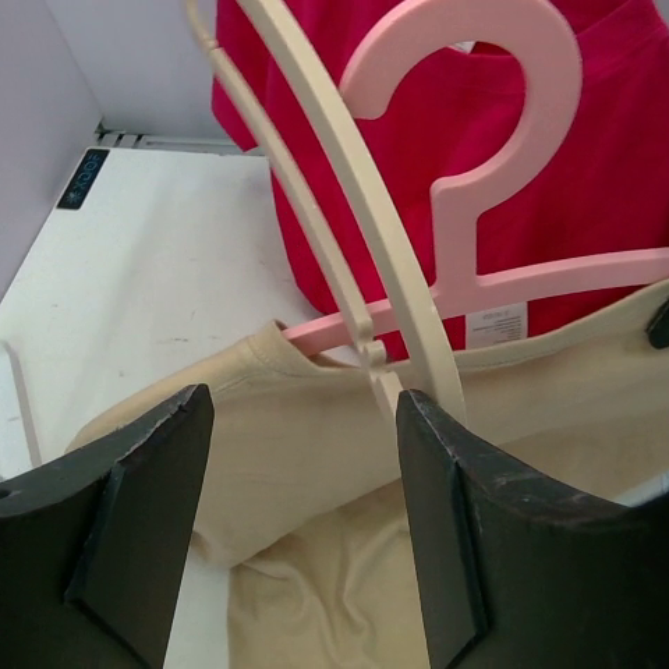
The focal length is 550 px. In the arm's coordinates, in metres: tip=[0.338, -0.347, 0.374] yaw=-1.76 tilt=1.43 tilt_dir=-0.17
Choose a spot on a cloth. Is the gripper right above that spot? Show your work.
Cloth: pixel (615, 191)
Going straight down, the gripper lands at: (358, 582)
Error right in the image ≈ 0.167 m
Error up in the image ≈ 0.180 m
Image right, in the arm's axes = (cos(yaw), sin(yaw)) = (cos(-1.76), sin(-1.76)) = (-0.188, -0.982)
Image up, in the arm's axes = (-sin(yaw), cos(yaw)) = (0.982, -0.188)
Move = error right × image right + error up × image up = 0.167 × (-0.188, -0.982) + 0.180 × (0.982, -0.188) = (0.145, -0.198) m
Target = tip + move = (0.338, -0.347) + (0.145, -0.198) = (0.483, -0.545) m
Distance to move = √(0.145² + (-0.198)²) = 0.245 m
Lined up (within 0.02 m)? 0.245 ≥ 0.02, so no
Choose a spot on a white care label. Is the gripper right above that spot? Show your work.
White care label: pixel (503, 324)
Going straight down, the gripper lands at: (358, 582)
Error right in the image ≈ 0.081 m
Error up in the image ≈ 0.076 m
Image right, in the arm's axes = (cos(yaw), sin(yaw)) = (cos(-1.76), sin(-1.76)) = (-0.188, -0.982)
Image up, in the arm's axes = (-sin(yaw), cos(yaw)) = (0.982, -0.188)
Move = error right × image right + error up × image up = 0.081 × (-0.188, -0.982) + 0.076 × (0.982, -0.188) = (0.059, -0.094) m
Target = tip + move = (0.338, -0.347) + (0.059, -0.094) = (0.397, -0.441) m
Distance to move = √(0.059² + (-0.094)²) = 0.111 m
Lined up (within 0.02 m)? 0.111 ≥ 0.02, so no
